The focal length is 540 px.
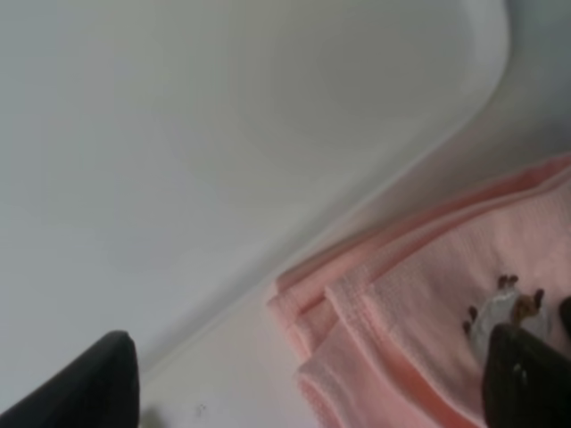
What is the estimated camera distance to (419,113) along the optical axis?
0.206 metres

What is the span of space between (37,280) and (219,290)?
6.3 centimetres

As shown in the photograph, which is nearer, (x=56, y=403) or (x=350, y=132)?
(x=56, y=403)

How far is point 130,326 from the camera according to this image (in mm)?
197

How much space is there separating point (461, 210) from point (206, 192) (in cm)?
9.5

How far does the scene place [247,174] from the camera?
0.198 metres

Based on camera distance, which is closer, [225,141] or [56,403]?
[56,403]

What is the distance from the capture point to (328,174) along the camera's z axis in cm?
20.3

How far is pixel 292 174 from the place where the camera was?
0.201 metres

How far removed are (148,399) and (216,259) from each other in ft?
0.187

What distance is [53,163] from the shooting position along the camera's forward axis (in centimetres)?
18.9

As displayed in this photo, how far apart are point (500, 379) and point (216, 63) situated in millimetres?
141

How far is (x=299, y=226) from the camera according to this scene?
0.665ft

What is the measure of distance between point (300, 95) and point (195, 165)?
0.046 m

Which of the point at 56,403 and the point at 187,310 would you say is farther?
the point at 187,310

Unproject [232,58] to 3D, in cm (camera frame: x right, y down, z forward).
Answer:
(-1.9, -5.5, 19.4)

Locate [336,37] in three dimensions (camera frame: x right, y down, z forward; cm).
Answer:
(1.9, -6.3, 19.9)

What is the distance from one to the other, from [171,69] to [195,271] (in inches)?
2.86

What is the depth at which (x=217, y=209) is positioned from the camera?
0.198 m

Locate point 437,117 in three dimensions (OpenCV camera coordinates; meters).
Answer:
(0.058, -0.036, 0.207)

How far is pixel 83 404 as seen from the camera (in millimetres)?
83
